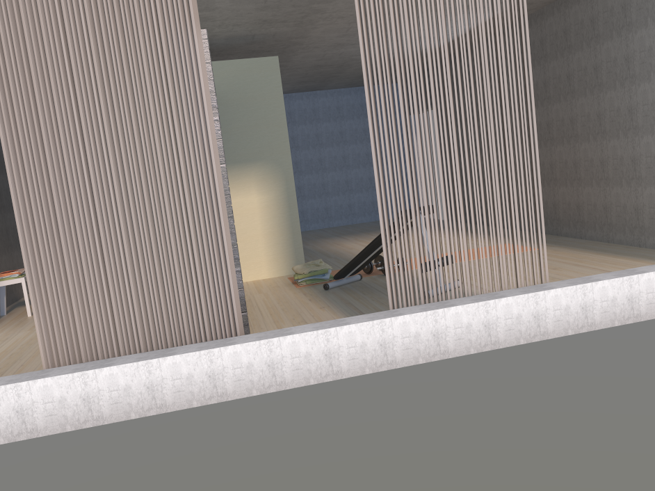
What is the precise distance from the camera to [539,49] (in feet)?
24.7

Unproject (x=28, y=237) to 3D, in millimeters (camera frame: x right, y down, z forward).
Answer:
(-1634, -44, 3390)

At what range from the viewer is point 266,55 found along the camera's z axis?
323 inches

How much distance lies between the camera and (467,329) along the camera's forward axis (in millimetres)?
3730

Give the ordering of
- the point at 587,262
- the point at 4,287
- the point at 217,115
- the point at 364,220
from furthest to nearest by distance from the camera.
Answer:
the point at 364,220 → the point at 4,287 → the point at 587,262 → the point at 217,115

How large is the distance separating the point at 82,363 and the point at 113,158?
1.16 metres

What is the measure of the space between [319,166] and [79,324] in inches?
369

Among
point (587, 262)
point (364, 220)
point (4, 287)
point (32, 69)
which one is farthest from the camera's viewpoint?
point (364, 220)

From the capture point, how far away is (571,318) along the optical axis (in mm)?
3867

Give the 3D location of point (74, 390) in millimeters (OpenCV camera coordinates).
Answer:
(-1352, 773, 3308)

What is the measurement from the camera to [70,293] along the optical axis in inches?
136

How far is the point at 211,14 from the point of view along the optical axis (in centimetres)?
591

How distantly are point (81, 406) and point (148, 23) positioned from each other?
2.11 m

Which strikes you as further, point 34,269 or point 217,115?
point 217,115

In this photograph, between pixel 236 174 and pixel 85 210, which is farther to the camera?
pixel 236 174

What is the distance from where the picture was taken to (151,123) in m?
3.46

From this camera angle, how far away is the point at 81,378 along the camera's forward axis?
3.31 m

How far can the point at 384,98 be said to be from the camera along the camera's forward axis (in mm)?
3732

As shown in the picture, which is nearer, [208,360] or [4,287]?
[208,360]

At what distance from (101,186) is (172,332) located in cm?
92

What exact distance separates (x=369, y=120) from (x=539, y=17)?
4823 millimetres

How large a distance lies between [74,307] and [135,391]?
1.93 feet

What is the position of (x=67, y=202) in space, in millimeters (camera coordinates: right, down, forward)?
(-1431, -239, 3409)
